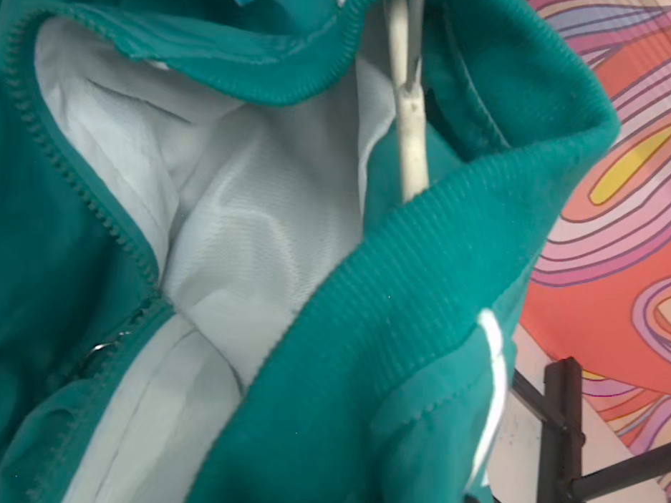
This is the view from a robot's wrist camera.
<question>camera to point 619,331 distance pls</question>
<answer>624 millimeters</answer>
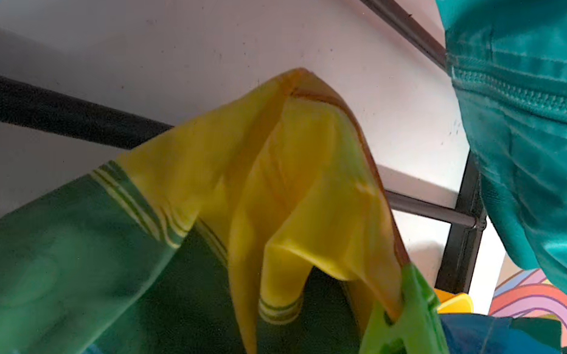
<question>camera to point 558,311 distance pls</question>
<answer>645 millimeters</answer>
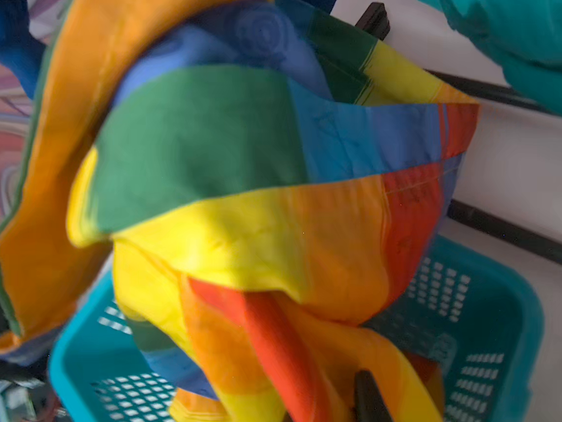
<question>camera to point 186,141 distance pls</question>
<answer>82 millimeters</answer>
